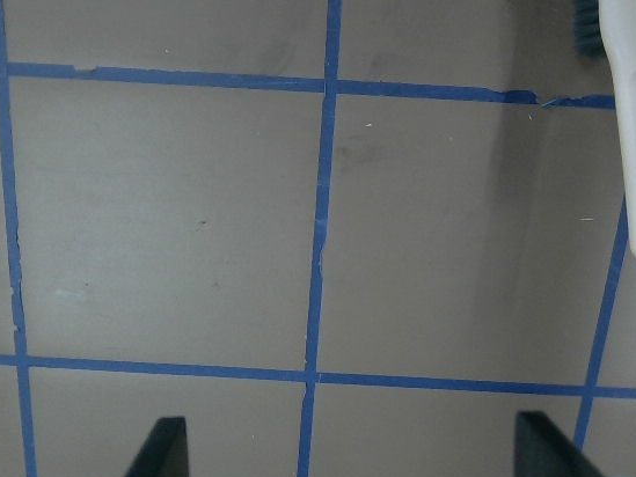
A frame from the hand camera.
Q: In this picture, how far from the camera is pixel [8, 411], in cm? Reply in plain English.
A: Relative to the camera, pixel [8, 411] sits at a depth of 47 cm.
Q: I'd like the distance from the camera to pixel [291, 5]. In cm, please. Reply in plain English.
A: From the lens, pixel [291, 5] is about 38 cm away.
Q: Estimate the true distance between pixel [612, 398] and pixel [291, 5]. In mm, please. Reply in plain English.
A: Straight-line distance, pixel [612, 398] to pixel [291, 5]: 419 mm.
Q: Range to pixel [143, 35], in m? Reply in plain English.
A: Pixel [143, 35] is at a depth of 0.39 m.
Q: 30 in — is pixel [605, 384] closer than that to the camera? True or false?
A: true
